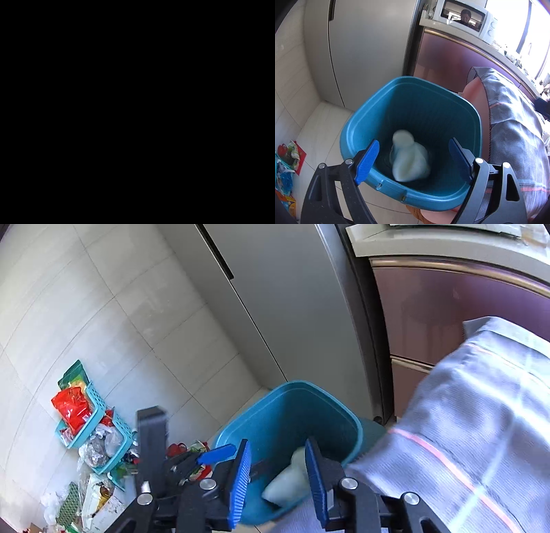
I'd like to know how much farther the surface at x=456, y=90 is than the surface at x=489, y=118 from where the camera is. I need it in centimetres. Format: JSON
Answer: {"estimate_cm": 42.6}
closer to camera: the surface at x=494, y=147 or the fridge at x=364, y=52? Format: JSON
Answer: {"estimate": "surface at x=494, y=147"}
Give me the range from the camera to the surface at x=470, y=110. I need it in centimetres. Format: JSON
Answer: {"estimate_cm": 15.4}
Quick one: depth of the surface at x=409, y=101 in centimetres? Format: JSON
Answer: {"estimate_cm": 19.1}
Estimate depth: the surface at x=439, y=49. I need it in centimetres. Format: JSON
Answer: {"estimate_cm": 42.4}
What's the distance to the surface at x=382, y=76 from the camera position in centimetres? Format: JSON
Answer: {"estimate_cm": 49.3}
